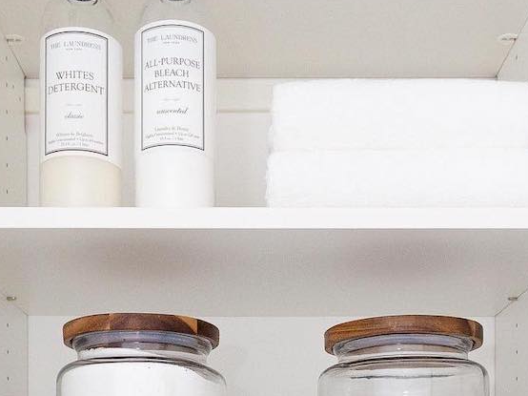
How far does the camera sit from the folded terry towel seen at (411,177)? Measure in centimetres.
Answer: 165 cm
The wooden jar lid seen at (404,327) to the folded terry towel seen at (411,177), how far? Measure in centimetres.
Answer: 15 cm
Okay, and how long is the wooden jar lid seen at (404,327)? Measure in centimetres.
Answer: 16 cm
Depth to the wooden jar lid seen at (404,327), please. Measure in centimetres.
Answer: 167 cm
